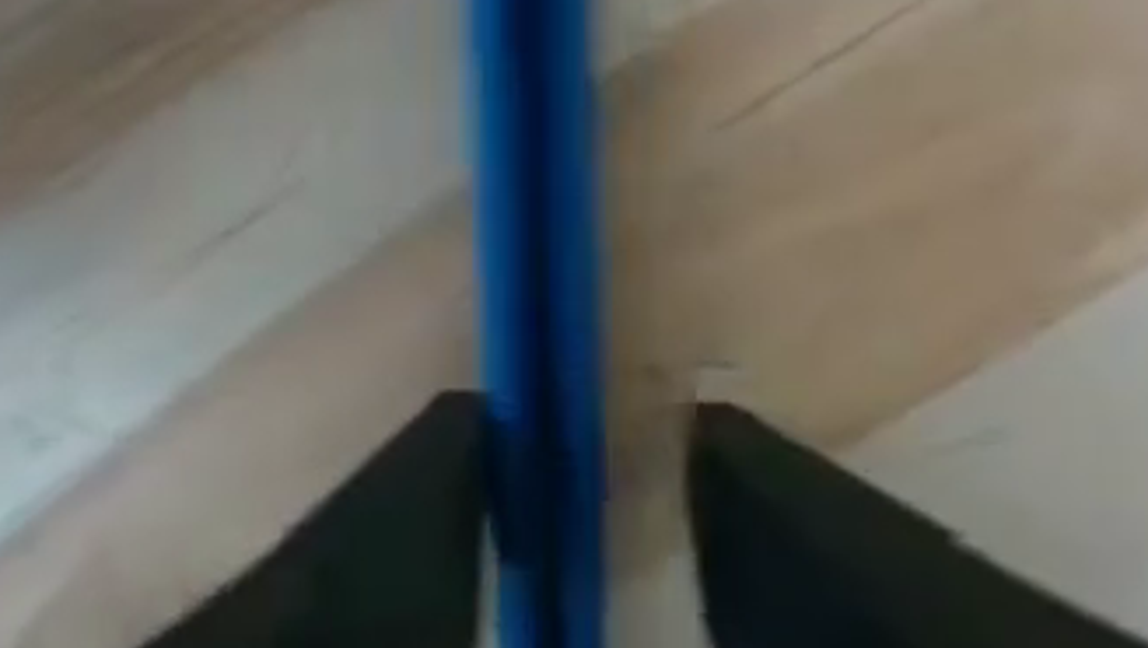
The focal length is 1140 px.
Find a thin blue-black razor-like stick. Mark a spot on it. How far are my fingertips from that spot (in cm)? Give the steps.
Where the fingertips would meet: at (587, 443), depth: about 11.0 cm
Thin blue-black razor-like stick: at (533, 201), depth: about 10.0 cm
Forward = object depth - fingertip depth = 10.0 - 11.0 = -1.0 cm
Right of the fingertips: about -0.6 cm
Down from the fingertips: about -2.3 cm
Total distance = sqrt(forward^2 + right^2 + down^2) = sqrt((-1.0)^2 + (-0.6)^2 + (-2.3)^2) = 2.6 cm
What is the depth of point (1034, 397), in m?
0.119
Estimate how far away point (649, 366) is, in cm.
11.5
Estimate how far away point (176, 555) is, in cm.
12.4
